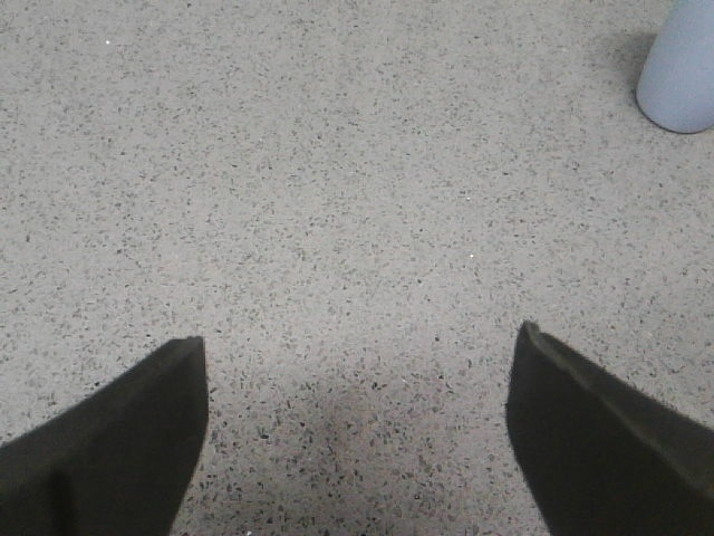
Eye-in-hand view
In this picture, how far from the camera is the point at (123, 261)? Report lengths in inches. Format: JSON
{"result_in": 11.5}
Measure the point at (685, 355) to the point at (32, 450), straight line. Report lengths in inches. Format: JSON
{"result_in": 12.1}
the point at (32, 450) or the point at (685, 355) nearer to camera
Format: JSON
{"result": "point at (32, 450)"}
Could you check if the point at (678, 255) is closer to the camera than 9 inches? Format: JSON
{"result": false}
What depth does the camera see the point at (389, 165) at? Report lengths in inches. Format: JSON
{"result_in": 13.1}
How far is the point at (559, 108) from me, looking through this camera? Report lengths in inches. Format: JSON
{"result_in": 14.4}
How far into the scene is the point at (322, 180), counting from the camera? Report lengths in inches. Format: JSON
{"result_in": 12.8}
